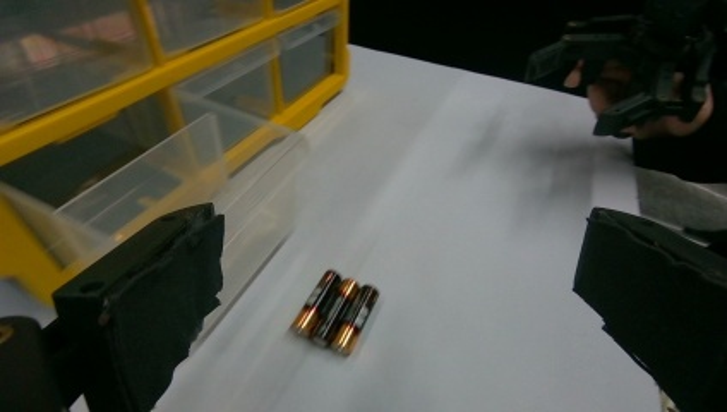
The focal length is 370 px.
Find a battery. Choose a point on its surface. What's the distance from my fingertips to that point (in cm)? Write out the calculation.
Where the fingertips would meet: pixel (395, 231), depth ≈ 11.4 cm
Battery: pixel (324, 292), depth ≈ 25.3 cm
Forward = object depth − fingertip depth = 25.3 − 11.4 = 13.9 cm
Right of the fingertips ≈ -3.6 cm
Down from the fingertips ≈ 5.1 cm
Total distance = √(forward² + right² + down²) = √(13.9² + (-3.6)² + 5.1²) = 15.2 cm
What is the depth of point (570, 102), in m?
0.51
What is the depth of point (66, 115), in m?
0.20
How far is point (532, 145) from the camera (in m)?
0.43
